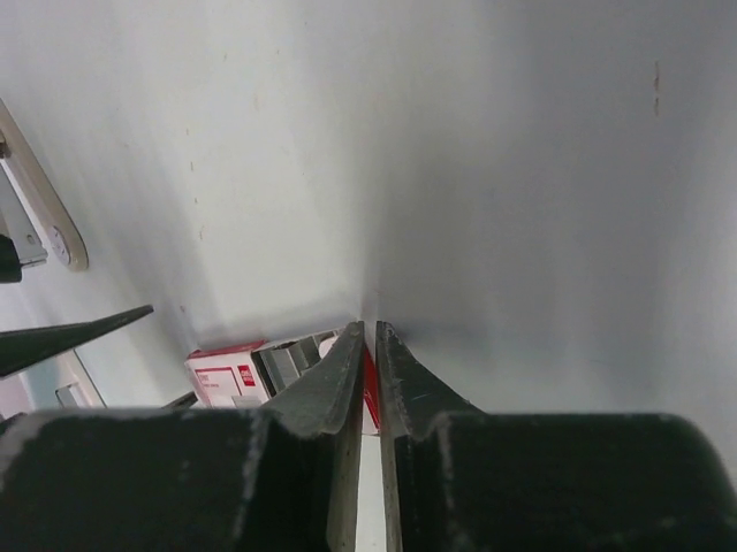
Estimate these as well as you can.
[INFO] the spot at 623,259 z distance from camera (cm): 9.7
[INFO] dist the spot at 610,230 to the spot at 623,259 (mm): 7
